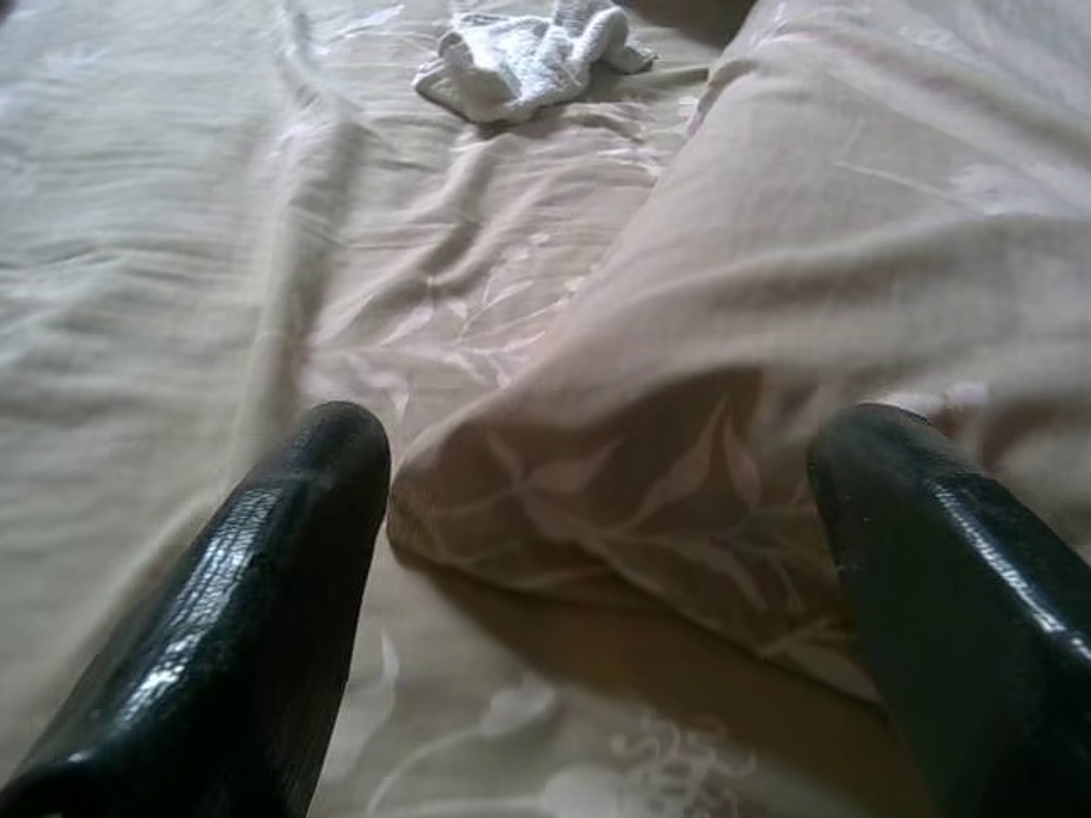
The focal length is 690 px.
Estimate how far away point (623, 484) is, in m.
0.221
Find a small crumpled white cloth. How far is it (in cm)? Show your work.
Pixel: (520, 50)
Endpoints: (414, 79), (640, 47)
Span in pixels = sqrt((640 - 414)^2 + (79 - 47)^2) = 228 px
Actual span ≈ 18.5 cm
Distance from the camera = focal length * actual span / span in pixels = 690 * 18.5 / 228 = 56.0 cm
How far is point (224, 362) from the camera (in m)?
0.332
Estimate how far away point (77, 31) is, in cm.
55.1
